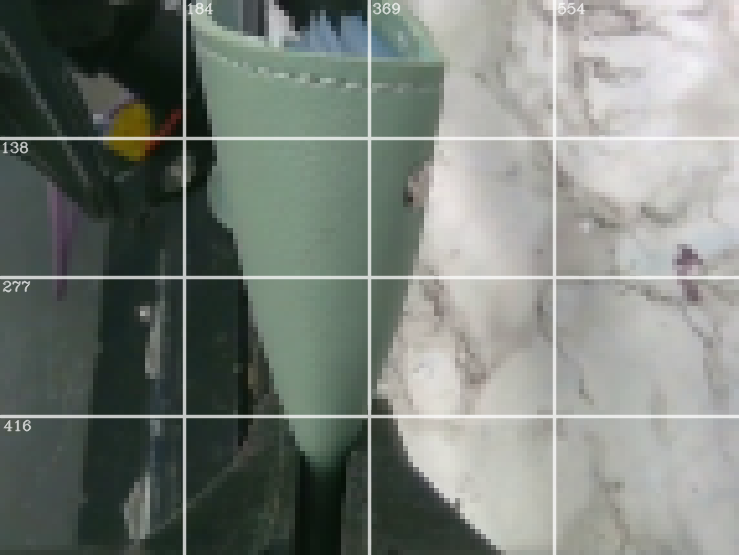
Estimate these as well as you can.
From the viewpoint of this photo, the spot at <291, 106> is 9.3cm away.
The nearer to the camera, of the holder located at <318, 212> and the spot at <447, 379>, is the holder located at <318, 212>.
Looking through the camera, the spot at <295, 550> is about 9.1cm away.
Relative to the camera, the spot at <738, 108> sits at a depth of 31.1cm.
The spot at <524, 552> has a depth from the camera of 28.3cm.
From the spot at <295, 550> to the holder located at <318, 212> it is 4.1cm.
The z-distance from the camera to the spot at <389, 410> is 13.5cm.
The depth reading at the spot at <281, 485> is 9.8cm.
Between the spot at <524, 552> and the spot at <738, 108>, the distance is 19.5cm.
